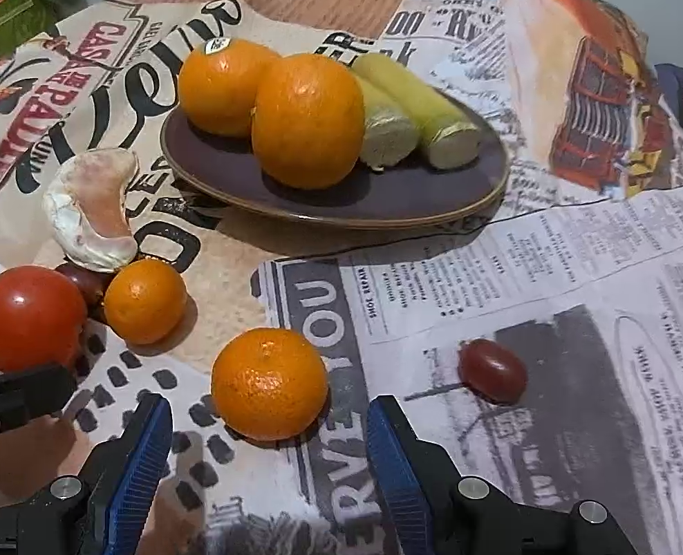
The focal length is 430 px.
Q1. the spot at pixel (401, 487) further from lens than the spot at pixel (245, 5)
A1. No.

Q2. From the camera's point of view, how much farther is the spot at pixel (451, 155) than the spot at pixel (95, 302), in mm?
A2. 49 millimeters.

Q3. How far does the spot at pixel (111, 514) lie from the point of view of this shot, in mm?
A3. 59 millimeters.

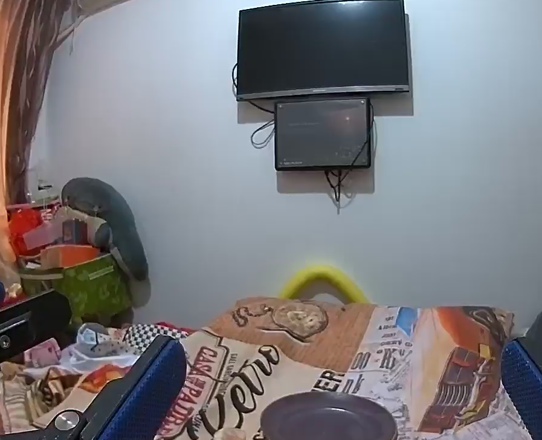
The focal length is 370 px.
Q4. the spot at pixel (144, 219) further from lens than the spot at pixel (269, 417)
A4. Yes.

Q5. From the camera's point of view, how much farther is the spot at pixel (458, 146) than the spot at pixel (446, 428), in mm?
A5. 934 millimeters.

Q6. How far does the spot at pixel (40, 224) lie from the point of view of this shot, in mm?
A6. 1639 millimeters.

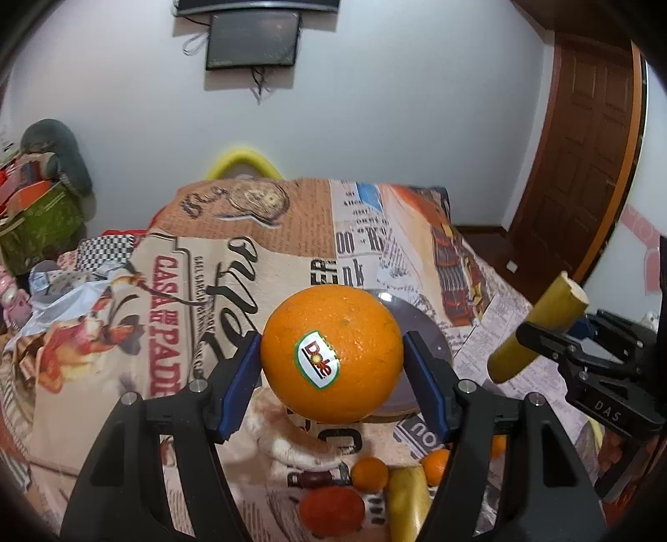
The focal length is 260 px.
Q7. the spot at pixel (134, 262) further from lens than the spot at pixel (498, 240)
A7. No.

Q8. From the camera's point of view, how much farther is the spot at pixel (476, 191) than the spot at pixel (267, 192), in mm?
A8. 1123 millimeters.

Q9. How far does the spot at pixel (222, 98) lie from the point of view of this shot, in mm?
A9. 882 millimeters.

